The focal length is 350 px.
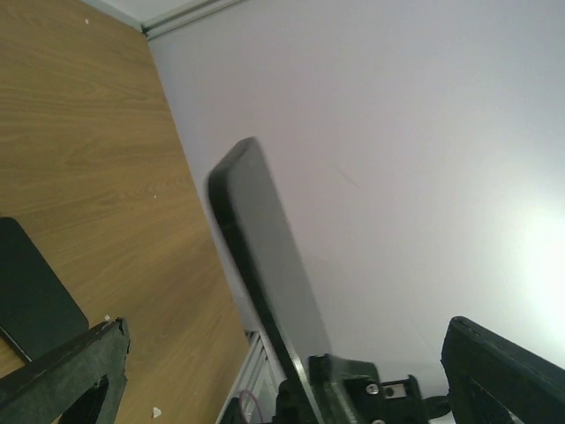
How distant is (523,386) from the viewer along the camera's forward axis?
0.063 metres

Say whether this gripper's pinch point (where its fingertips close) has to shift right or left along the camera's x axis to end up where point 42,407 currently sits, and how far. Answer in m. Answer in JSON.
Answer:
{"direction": "left", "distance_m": 0.045}

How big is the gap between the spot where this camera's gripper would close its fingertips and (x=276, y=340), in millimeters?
35

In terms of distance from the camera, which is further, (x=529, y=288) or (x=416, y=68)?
(x=529, y=288)

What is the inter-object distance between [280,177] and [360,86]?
24.6 centimetres

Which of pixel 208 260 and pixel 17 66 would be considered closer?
pixel 17 66

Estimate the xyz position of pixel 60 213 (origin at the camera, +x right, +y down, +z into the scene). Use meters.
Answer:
(-0.249, -0.003, 0.386)

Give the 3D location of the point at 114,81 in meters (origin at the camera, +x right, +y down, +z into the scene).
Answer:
(-0.264, -0.212, 0.543)

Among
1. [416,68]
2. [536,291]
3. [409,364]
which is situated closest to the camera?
[416,68]

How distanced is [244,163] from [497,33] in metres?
0.714

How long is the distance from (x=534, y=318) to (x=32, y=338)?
0.880 metres

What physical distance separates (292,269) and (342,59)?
2.037 feet

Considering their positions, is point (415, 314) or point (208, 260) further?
point (415, 314)

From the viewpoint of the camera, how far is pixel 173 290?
0.561m

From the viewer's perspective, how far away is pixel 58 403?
0.068 m

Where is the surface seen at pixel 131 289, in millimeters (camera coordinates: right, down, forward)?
(-202, 100, 468)

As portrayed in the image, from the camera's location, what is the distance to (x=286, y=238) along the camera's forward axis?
0.577 feet

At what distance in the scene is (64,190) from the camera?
1.311 ft

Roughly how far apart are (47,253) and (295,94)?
532 millimetres

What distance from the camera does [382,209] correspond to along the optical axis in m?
0.734

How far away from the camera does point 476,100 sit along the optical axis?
2.148ft

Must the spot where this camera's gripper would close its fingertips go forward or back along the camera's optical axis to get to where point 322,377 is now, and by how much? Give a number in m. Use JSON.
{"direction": "forward", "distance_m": 0.057}

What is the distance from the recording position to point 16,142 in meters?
0.355

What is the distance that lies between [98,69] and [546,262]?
0.894 meters

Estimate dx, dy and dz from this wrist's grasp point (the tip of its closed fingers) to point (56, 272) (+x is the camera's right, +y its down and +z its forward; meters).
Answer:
(-0.239, 0.026, 0.267)

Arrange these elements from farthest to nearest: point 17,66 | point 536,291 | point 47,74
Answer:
1. point 536,291
2. point 47,74
3. point 17,66

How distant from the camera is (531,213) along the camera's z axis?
683mm
